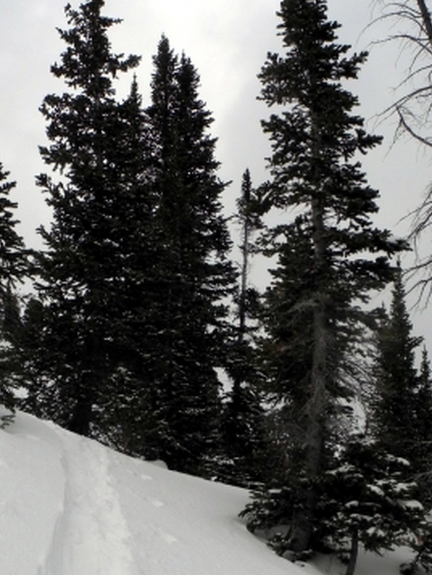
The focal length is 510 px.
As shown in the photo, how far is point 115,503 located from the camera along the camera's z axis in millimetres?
7018

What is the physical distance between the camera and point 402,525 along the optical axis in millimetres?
8039

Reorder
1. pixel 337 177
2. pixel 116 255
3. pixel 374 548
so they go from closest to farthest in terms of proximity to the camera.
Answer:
pixel 374 548 < pixel 337 177 < pixel 116 255

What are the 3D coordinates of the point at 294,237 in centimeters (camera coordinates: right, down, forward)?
(140, -81, 1034)

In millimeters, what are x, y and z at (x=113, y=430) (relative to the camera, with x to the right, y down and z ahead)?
(-2822, 3976, 13485)

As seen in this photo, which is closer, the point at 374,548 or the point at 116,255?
the point at 374,548

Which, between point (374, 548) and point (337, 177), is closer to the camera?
point (374, 548)

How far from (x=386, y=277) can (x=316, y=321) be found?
1503mm

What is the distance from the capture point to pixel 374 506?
8.29 metres

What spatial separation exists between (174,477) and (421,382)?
2478cm

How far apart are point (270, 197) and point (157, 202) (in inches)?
245

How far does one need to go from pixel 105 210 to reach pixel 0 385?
641cm

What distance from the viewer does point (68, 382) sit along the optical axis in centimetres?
1247

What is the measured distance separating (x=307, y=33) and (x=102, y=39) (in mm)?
6589

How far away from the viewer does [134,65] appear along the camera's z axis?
15.9 metres

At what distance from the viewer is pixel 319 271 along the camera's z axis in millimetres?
10172

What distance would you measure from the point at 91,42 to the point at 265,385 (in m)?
11.2

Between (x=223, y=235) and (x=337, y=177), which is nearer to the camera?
(x=337, y=177)

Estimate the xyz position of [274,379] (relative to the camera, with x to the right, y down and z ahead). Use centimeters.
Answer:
(116, 187, 1027)

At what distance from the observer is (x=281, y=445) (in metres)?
9.46

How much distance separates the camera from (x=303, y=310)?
10.1 metres

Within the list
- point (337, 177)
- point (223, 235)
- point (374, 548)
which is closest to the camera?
point (374, 548)

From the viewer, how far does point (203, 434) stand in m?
16.9
